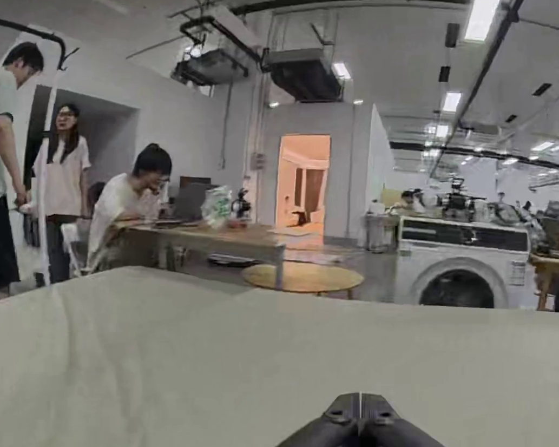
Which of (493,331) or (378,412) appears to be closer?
(378,412)

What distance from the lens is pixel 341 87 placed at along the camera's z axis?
608.8cm

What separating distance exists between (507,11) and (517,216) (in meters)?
3.36

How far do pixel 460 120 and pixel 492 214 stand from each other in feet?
22.41

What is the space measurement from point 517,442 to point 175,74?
21.861 feet

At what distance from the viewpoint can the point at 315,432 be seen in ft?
0.25

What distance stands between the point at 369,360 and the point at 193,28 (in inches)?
226.86

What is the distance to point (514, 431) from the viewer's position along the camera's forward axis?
27.1 cm

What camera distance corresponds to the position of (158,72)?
5.39 metres

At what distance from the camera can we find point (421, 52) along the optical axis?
6220mm

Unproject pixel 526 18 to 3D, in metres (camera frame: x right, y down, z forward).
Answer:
(4.289, -4.264, 3.737)

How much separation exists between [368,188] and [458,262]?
523.9 centimetres

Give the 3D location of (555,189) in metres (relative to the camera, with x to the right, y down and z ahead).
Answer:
(6.782, -1.128, 5.546)

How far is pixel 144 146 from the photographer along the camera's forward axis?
15.965ft

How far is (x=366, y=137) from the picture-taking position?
601.5 cm

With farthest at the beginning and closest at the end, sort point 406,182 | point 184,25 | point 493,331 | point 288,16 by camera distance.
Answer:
point 406,182
point 288,16
point 184,25
point 493,331

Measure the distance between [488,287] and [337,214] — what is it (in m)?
5.22

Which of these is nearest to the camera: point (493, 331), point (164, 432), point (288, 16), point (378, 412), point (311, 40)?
point (378, 412)

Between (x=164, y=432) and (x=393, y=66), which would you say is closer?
(x=164, y=432)

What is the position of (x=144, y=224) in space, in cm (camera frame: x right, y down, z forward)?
(-66.4, -1.1, 144.6)

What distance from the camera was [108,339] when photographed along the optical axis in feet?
1.96

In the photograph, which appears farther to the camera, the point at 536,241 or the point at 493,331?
the point at 536,241

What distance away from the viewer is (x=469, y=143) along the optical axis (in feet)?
21.68
